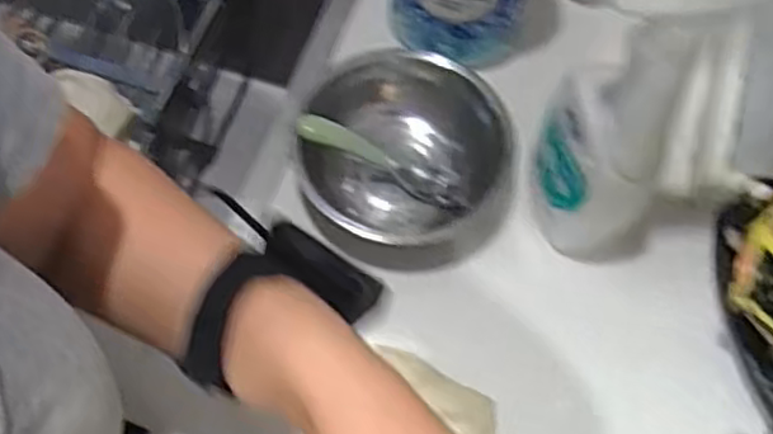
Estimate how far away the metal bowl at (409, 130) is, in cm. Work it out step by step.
Edge pixels: (295, 148), (514, 148)
Real size ≈ 17.2 cm
Apparent size = 514 - 295 = 219 px
Focal length ≈ 820 px
Distance = focal length * real size / apparent size = 820 * 17.2 / 219 = 64.4 cm
